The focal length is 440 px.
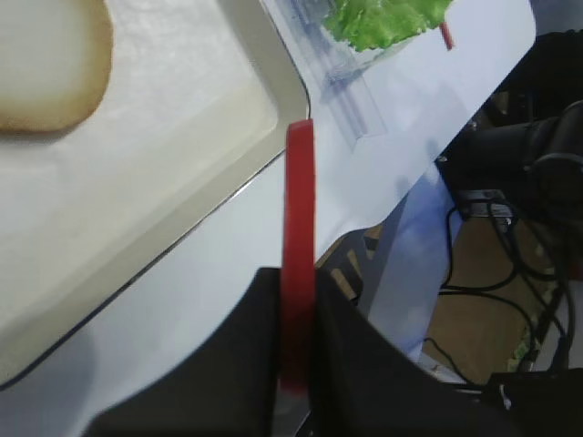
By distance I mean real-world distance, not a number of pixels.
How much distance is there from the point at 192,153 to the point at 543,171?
314mm

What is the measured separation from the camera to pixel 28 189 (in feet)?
0.746

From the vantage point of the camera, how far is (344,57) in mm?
369

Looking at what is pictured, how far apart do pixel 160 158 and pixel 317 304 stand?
7.84 inches

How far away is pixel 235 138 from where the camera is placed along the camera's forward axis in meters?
0.303

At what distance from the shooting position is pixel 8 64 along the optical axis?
0.208 m

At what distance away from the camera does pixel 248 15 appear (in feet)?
0.962

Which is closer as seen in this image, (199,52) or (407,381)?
(407,381)

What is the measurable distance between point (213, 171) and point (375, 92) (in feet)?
0.586

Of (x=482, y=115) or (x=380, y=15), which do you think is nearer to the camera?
(x=380, y=15)

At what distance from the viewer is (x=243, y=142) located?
307 mm

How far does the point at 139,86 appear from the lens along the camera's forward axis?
0.262m

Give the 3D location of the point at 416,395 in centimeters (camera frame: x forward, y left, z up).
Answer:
(6.2, -1.7, -2.7)

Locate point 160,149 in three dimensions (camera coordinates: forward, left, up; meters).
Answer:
(0.270, 0.080, 0.029)

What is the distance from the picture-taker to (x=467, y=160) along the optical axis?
1.567 ft

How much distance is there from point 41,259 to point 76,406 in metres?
0.082

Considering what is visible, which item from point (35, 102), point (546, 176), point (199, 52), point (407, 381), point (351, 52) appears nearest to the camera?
point (407, 381)

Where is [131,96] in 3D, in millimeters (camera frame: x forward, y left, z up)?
(259, 93, 58)

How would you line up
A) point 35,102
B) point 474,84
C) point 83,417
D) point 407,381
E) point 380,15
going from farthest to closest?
point 474,84 > point 380,15 > point 83,417 > point 35,102 > point 407,381

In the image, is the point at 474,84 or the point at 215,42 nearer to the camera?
the point at 215,42

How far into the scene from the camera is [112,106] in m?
0.253

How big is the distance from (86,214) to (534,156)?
380mm

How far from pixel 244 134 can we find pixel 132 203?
0.090 m
